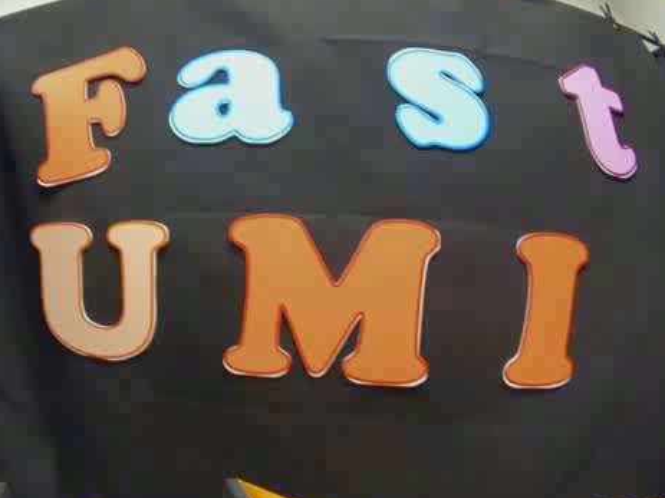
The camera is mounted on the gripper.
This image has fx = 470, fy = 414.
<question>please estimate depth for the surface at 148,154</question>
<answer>I'd estimate 0.876 meters.</answer>
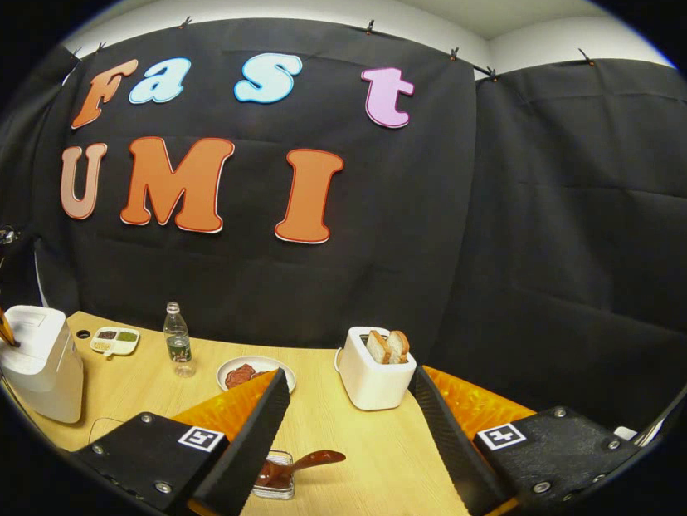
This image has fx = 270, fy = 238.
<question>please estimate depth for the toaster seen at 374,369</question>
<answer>I'd estimate 0.492 meters.</answer>
